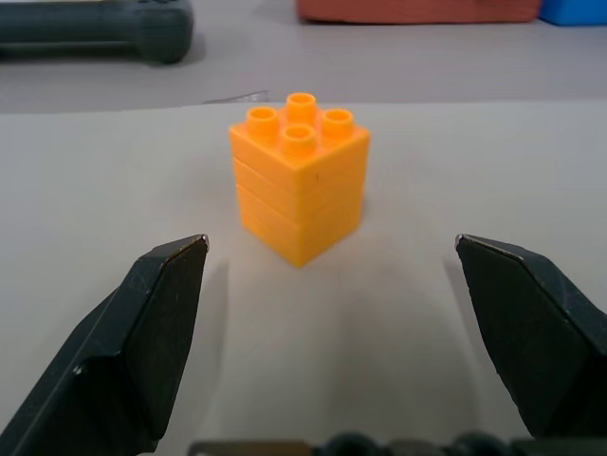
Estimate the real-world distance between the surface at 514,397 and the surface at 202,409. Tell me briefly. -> My estimate is 7.0 cm.
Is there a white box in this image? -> No
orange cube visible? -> Yes
